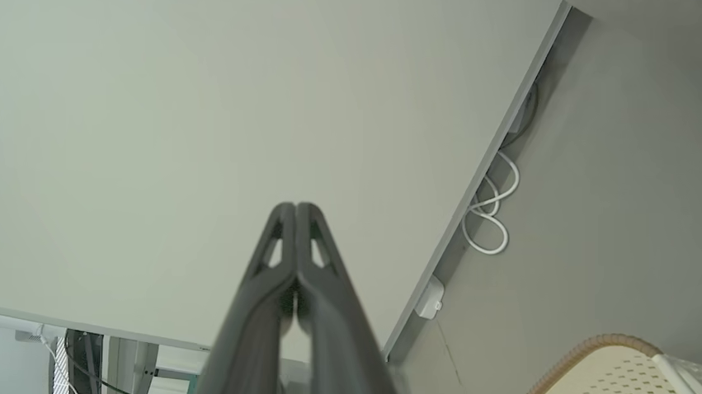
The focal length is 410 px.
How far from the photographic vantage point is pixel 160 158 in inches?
27.55

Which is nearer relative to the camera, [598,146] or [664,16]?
[664,16]

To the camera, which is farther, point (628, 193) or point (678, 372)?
point (628, 193)

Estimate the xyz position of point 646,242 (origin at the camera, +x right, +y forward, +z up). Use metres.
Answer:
(0.382, 0.563, -0.060)

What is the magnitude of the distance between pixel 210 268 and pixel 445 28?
25.29 inches

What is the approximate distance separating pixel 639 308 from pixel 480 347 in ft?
1.089

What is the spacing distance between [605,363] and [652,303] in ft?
0.511

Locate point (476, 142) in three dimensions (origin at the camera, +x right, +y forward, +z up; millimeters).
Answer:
(232, 790, 103)

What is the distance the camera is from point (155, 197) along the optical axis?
0.734m

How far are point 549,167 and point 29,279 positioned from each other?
1.059 metres

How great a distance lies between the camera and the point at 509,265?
796 millimetres

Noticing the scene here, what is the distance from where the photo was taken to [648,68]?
612 mm

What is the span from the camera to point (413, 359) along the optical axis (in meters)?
1.048

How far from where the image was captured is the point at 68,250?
75.8 centimetres

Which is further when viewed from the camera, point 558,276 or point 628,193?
point 558,276

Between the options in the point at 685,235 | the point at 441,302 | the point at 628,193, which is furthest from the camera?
the point at 441,302

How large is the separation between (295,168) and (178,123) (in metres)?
0.226

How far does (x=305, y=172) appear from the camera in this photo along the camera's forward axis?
30.03 inches

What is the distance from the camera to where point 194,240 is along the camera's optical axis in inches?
31.23

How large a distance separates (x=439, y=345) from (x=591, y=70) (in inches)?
25.10

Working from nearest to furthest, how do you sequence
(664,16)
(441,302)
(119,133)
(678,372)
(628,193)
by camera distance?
1. (664,16)
2. (678,372)
3. (628,193)
4. (119,133)
5. (441,302)

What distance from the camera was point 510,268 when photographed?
0.794 metres

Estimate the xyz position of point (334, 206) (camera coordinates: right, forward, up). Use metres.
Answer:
(-0.035, 0.805, -0.019)
